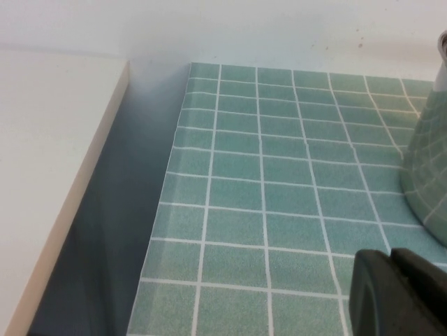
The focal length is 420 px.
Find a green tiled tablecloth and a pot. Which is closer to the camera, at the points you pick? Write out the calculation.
Green tiled tablecloth: pixel (279, 176), depth ≈ 41.3 cm
Pot: pixel (429, 169), depth ≈ 35.3 cm
Compare the depths: 35.3 < 41.3
Answer: pot
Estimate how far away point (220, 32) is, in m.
0.56
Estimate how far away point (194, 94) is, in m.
0.52
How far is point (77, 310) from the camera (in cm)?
80.0
